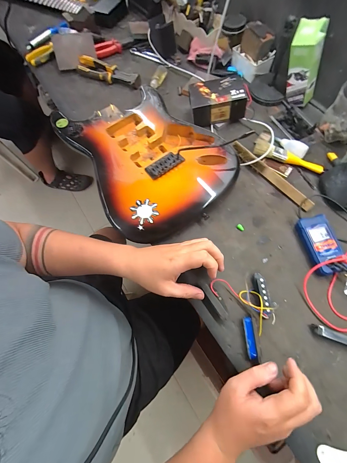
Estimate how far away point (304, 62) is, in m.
0.487
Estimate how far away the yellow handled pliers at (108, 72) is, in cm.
63.7
